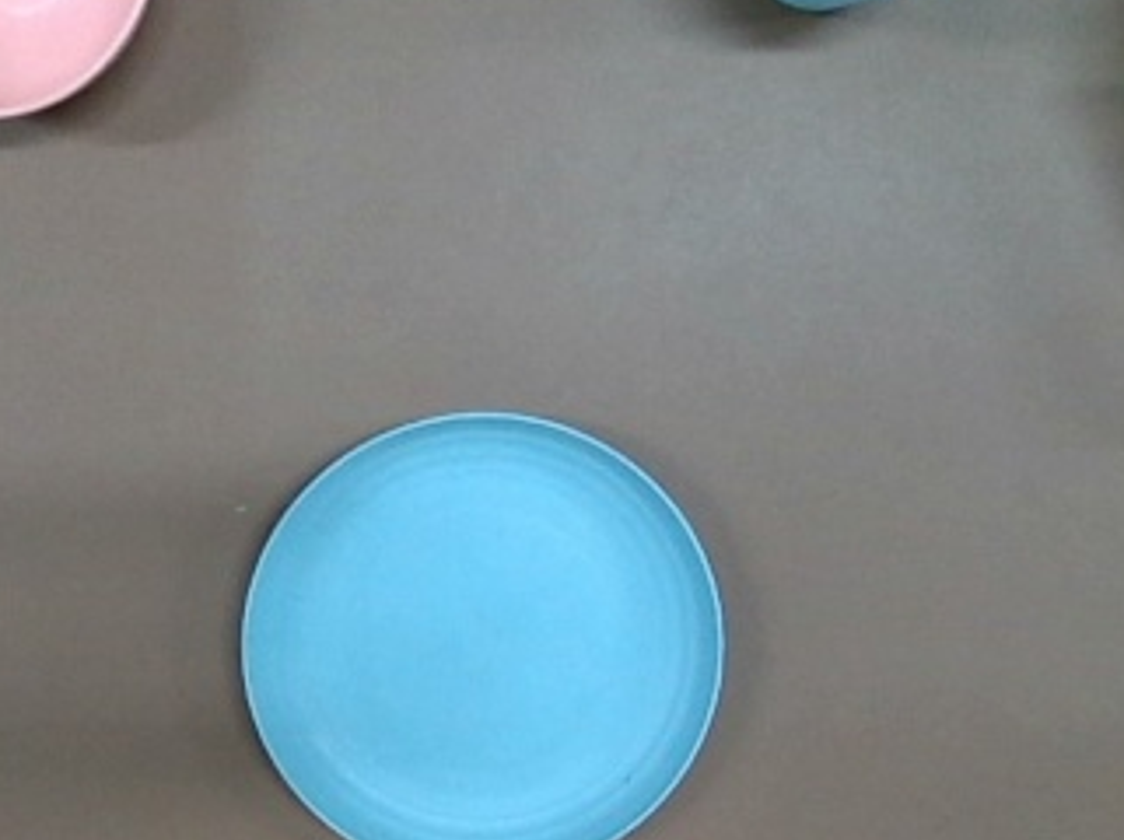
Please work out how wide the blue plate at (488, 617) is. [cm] about 20.0 centimetres
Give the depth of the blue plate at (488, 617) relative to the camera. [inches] about 22.6 inches
